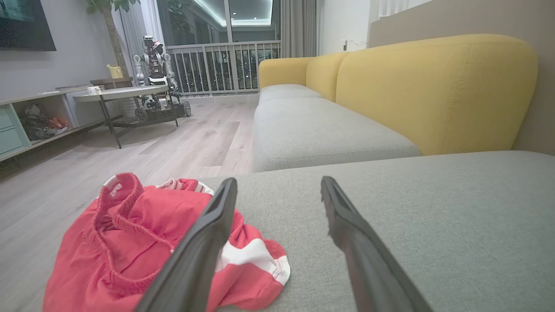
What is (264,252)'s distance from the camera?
242 millimetres

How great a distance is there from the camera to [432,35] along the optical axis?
3.504ft

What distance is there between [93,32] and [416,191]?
386.5 centimetres

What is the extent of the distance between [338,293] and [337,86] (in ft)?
5.478

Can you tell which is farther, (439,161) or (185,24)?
(185,24)

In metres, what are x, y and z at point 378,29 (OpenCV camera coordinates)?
(0.779, -1.047, 1.597)

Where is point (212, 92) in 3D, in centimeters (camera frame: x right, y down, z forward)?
(-124.2, -139.4, 401.3)

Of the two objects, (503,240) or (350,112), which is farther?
(350,112)

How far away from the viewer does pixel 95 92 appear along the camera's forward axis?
1.715 metres

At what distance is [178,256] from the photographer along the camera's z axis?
65 mm

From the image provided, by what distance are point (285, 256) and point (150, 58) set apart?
3.074 metres

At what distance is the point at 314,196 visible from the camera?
38.3cm

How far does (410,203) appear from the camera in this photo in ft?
1.132

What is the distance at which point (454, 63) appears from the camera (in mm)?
625

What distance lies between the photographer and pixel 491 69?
1.926ft

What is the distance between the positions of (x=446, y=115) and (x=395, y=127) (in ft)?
0.798

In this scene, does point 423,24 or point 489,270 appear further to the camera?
point 423,24

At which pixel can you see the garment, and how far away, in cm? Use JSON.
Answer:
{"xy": [130, 242], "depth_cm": 23.8}
